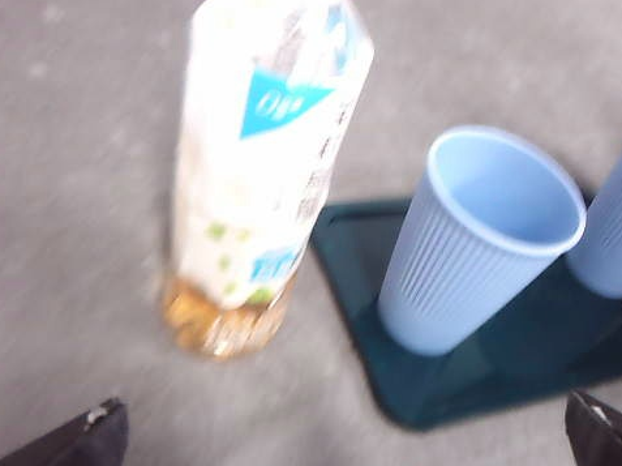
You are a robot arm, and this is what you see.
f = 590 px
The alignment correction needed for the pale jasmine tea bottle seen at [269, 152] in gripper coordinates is 3 centimetres left and 4 centimetres up.
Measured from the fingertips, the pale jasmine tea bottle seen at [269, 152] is 11 centimetres away.
